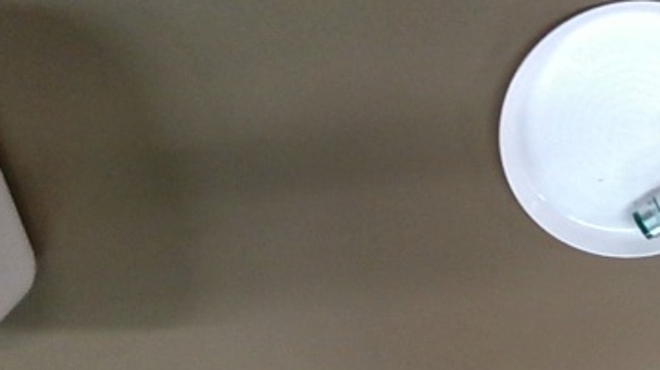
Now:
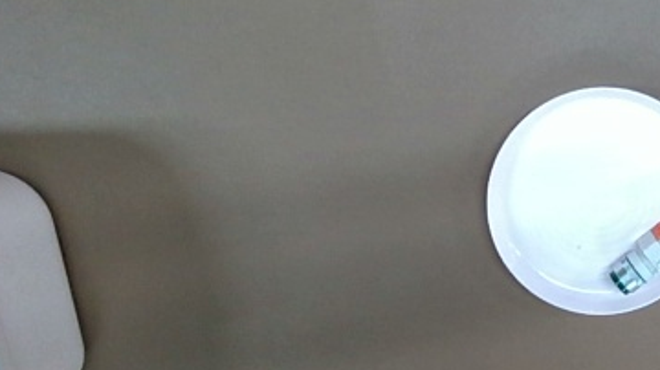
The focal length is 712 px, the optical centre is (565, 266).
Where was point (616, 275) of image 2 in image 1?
[640, 217]
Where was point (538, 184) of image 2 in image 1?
[560, 107]
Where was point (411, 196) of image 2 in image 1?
[410, 110]
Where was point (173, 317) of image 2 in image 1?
[135, 226]
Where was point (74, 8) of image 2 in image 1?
out of view
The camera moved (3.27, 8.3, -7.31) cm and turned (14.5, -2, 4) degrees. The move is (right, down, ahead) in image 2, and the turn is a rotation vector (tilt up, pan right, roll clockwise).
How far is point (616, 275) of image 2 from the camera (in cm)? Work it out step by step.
Same point in image 1: (640, 217)
Lens distortion: small
With the camera's turn undone = (640, 217) rotated by (-14.5, 2, -4) degrees = (669, 393)
Disparity in y = 393 - 275 = 118 px
Pixels from centre = 393 - 266 = 127 px
Depth = (focal length * move down - pixels from centre * move ahead) / disparity = (712 * 8.3 - 127 * (-7.31)) / 118 = (5909.6 - (-928.37)) / 118 = 6837.97 / 118 = 57.9 cm
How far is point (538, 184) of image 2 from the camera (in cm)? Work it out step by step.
Same point in image 1: (560, 107)
Lens distortion: small
With the camera's turn undone = (560, 107) rotated by (-14.5, 2, -4) degrees = (580, 289)
Disparity in y = 289 - 184 = 105 px
Pixels from centre = 289 - 266 = 23 px
Depth = (focal length * move down - pixels from centre * move ahead) / disparity = (712 * 8.3 - 23 * (-7.31)) / 105 = (5909.6 - (-168.13)) / 105 = 6077.73 / 105 = 57.9 cm
